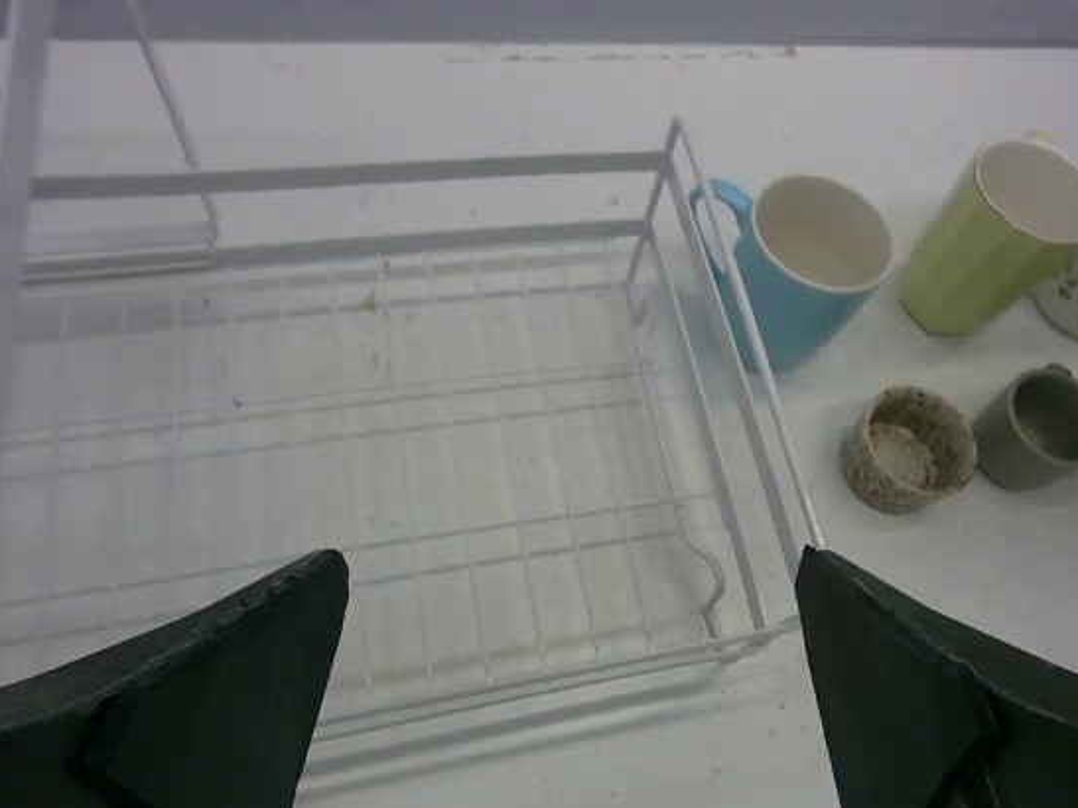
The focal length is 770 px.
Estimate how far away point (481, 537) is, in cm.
42.0
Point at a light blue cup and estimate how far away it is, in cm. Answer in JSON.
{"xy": [816, 245], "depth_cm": 44.9}
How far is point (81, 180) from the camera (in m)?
0.342
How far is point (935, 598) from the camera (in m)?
0.448
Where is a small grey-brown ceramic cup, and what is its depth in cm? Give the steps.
Location: (907, 454)
Opposite edges: (862, 499), (952, 409)
Apparent size = sqrt((952 - 862)**2 + (499 - 409)**2) = 127 px
Actual size ~ 7.8 cm
Distance from the camera = focal length * actual size / apparent size = 770 * 7.8 / 127 = 47.3 cm
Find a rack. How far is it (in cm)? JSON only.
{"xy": [466, 408], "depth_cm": 45.0}
